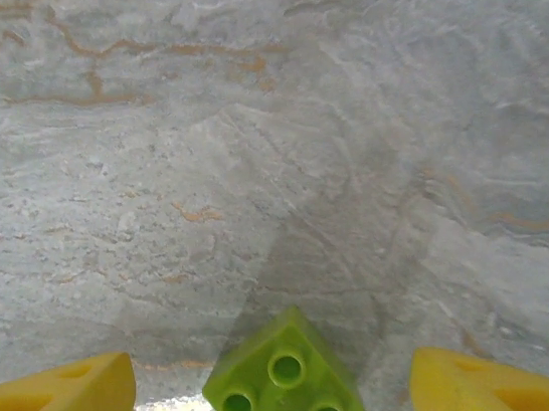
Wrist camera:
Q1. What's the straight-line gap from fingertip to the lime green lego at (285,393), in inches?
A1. 0.4

